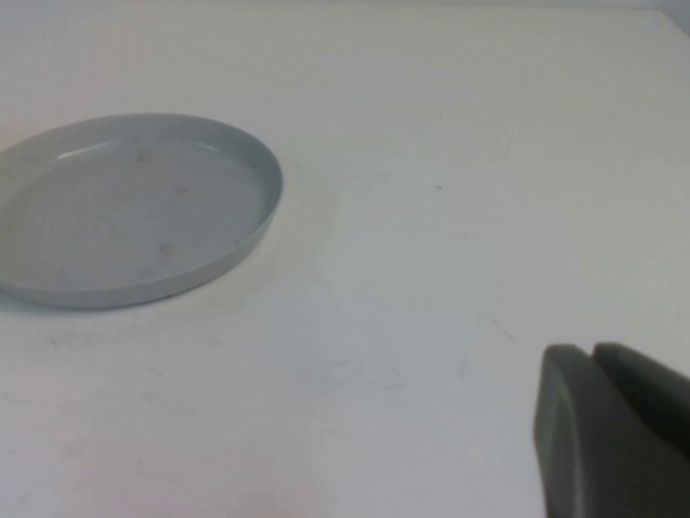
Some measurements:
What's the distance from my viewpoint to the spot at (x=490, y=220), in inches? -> 14.8
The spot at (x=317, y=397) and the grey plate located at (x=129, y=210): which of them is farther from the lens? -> grey plate located at (x=129, y=210)
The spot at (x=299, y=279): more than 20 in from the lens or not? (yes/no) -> No
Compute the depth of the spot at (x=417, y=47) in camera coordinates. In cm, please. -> 56.9
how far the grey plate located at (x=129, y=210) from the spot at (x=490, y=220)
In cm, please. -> 20.2
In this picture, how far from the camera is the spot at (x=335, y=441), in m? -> 0.254
